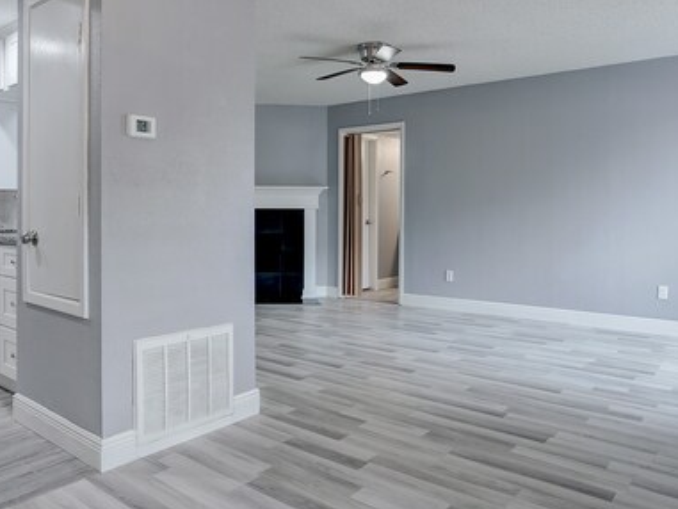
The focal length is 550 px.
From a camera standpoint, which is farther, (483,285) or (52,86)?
(483,285)

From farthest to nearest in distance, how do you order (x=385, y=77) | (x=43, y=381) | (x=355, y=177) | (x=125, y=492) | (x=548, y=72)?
(x=355, y=177)
(x=548, y=72)
(x=385, y=77)
(x=43, y=381)
(x=125, y=492)

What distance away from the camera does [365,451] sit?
2.70 metres

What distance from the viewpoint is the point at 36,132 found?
2703mm

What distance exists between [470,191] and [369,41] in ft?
7.78

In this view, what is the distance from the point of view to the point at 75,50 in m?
2.42

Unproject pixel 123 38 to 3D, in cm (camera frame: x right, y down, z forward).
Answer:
(-95, -95, 234)

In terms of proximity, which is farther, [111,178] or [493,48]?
[493,48]

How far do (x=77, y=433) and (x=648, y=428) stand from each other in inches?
112

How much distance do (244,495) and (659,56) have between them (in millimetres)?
4993

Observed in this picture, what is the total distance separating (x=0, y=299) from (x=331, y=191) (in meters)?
4.56

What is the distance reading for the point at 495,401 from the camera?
11.2 ft

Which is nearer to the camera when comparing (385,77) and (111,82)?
(111,82)

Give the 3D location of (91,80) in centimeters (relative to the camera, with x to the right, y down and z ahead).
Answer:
(-108, -76, 233)

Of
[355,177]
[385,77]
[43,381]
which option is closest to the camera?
[43,381]

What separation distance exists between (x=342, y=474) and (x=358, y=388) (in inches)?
45.3

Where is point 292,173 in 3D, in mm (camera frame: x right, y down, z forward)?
(-615, -1081, 7224)

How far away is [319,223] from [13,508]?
5398 mm

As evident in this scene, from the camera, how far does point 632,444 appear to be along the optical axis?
285 cm

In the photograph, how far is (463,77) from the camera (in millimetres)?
5717

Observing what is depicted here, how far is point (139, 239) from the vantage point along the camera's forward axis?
2481mm

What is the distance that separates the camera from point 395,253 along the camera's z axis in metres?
8.64

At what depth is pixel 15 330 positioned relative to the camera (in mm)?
3190
